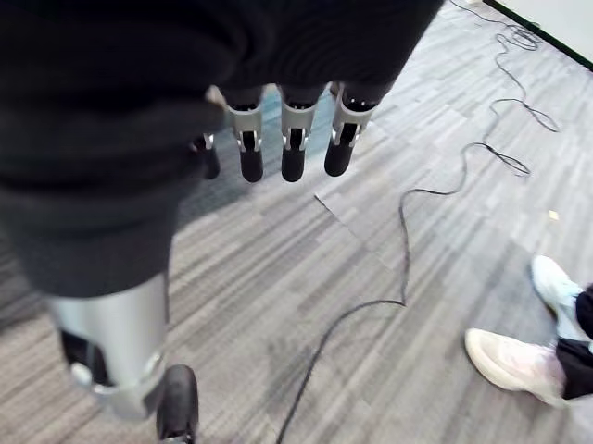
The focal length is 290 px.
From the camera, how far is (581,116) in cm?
138.8

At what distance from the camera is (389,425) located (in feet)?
1.857

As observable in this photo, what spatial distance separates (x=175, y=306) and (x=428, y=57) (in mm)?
1473

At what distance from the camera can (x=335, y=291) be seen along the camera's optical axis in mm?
676

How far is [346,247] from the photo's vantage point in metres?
0.743

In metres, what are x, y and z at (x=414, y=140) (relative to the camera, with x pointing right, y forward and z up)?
(0.432, 1.009, 0.342)

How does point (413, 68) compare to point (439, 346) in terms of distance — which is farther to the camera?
point (413, 68)

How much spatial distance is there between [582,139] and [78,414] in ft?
6.492

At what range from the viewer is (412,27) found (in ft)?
0.210

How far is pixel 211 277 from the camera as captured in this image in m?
0.626

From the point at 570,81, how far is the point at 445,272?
165.3 cm

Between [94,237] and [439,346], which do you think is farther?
[439,346]

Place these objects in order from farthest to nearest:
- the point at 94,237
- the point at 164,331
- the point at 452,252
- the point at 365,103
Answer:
the point at 452,252 > the point at 365,103 > the point at 164,331 > the point at 94,237

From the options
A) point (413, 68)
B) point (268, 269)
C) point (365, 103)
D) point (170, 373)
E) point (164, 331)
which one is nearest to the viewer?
point (164, 331)

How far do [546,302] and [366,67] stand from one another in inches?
40.48

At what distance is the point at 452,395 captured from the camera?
619 mm

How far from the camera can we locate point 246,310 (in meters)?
0.609

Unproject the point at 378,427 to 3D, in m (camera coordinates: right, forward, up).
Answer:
(0.170, 0.560, -0.365)

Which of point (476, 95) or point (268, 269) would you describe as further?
point (476, 95)

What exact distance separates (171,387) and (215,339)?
10.8 centimetres

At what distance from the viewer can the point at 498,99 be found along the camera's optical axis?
4.170 feet

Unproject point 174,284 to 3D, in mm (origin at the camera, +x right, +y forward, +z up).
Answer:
(-239, 602, -95)

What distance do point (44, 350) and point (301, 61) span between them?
663 millimetres
